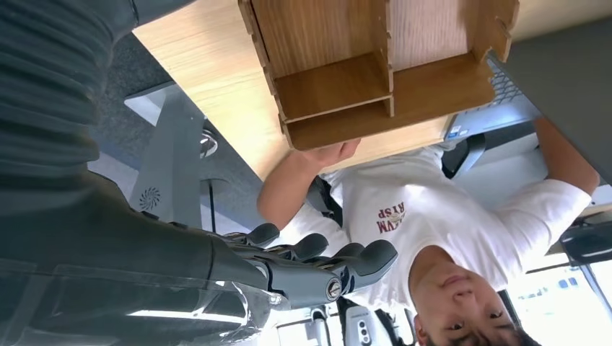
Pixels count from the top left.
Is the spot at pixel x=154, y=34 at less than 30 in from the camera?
yes

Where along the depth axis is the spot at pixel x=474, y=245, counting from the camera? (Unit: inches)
about 29.7 in

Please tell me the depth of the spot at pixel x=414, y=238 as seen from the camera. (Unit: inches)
about 30.5 in

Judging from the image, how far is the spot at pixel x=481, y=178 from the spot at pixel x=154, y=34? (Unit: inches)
about 133.0 in

